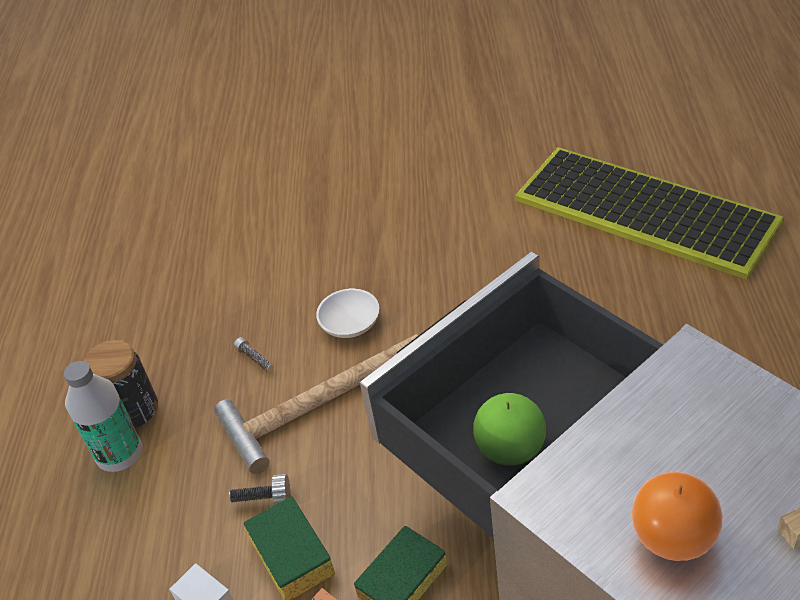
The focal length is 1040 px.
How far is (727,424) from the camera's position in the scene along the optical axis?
95.8 cm

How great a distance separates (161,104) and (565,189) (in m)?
0.764

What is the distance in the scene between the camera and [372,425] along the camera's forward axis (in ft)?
3.627

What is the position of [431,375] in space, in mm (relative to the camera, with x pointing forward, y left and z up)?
(1112, -34, -81)

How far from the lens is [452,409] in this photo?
1.142 metres

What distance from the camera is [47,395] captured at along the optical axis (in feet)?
4.564

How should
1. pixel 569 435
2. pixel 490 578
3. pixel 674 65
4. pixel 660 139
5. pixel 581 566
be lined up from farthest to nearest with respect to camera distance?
1. pixel 674 65
2. pixel 660 139
3. pixel 490 578
4. pixel 569 435
5. pixel 581 566

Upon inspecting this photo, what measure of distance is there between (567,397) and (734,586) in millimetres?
328

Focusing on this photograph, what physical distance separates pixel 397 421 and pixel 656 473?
26.3 centimetres

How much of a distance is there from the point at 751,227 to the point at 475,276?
38.8 centimetres

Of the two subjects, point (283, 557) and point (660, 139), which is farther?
point (660, 139)

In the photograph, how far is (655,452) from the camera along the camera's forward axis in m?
0.946

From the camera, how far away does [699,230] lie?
1.445 meters

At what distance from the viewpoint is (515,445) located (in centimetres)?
103.6

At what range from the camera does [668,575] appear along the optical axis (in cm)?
86.0

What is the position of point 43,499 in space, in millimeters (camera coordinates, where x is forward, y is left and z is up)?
(1271, 437, -245)

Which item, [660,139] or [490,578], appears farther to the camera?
[660,139]
